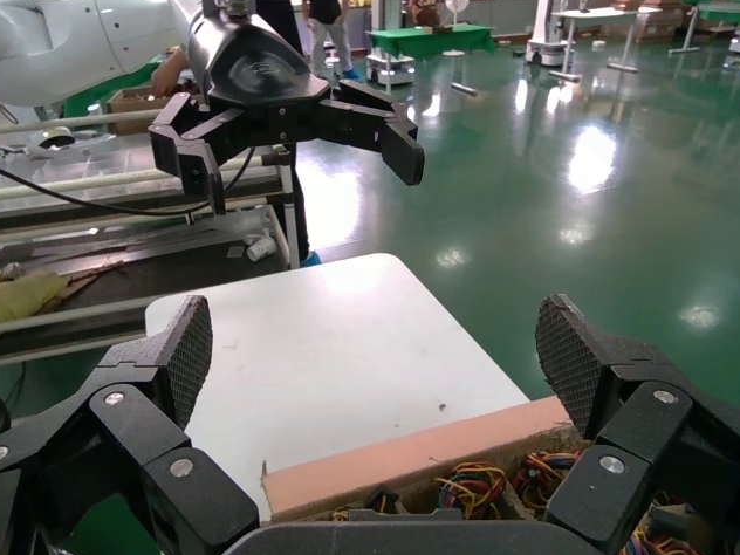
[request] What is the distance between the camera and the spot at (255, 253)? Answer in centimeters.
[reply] around 169.9cm
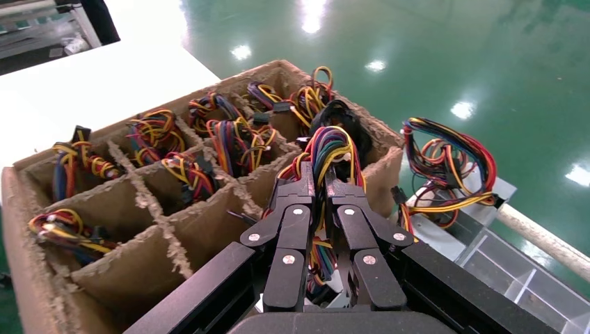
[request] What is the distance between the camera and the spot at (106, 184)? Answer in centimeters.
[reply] around 34.7cm
